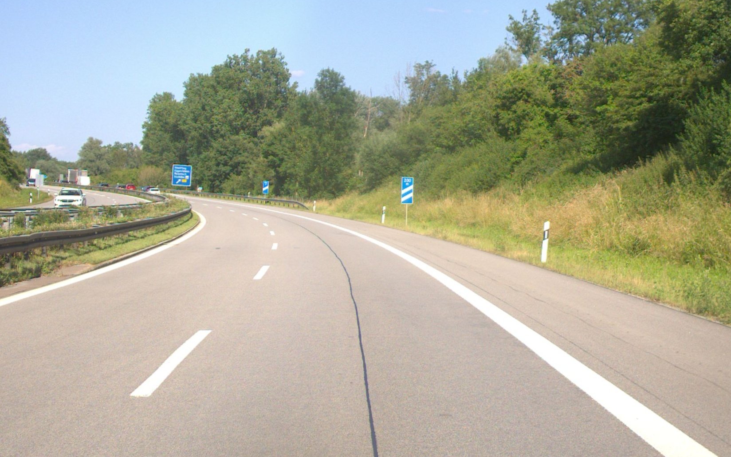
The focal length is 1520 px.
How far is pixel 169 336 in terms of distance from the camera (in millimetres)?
17000

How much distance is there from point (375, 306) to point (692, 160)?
2952 centimetres

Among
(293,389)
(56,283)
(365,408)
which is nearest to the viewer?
(365,408)

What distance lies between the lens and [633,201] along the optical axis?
162ft

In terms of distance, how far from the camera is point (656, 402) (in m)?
11.6

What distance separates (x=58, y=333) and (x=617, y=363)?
6.71 meters

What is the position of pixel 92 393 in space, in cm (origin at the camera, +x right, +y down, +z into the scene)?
(-217, 130, 1211)

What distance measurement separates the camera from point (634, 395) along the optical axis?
39.2 ft

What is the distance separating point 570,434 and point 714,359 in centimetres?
509

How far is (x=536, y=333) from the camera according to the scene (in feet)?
57.4

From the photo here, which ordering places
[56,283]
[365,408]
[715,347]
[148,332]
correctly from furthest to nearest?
[56,283] > [148,332] > [715,347] > [365,408]

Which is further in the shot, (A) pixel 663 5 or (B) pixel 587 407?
(A) pixel 663 5

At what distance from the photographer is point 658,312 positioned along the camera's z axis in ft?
68.1

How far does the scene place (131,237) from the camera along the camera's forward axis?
45592 mm

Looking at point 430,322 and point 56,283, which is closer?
point 430,322

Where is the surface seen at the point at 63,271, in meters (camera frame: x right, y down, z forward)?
(-6.20, 0.89, 31.25)

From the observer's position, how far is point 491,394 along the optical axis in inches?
472

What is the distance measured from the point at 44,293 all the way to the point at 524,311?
831 cm

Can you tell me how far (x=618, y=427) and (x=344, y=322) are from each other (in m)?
8.69

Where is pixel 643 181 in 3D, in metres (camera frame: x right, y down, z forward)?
(9.40, -1.58, 51.26)

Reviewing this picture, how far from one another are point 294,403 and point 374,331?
6.29 meters

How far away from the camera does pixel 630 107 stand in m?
59.7

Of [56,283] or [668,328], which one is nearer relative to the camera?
[668,328]
